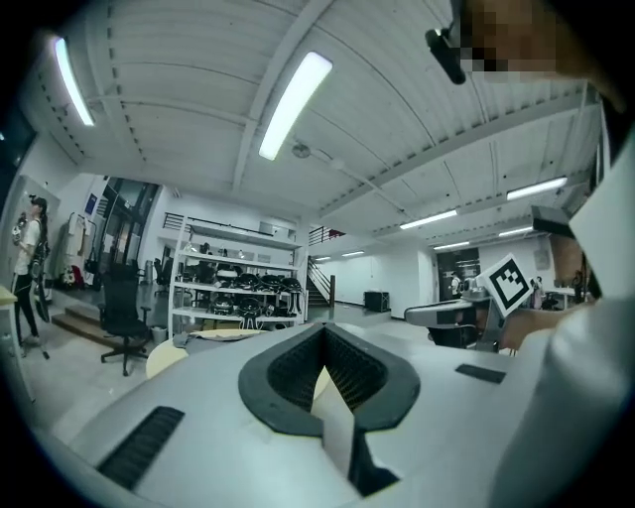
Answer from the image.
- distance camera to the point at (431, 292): 459 centimetres
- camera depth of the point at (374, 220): 363 centimetres
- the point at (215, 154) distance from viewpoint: 167 centimetres
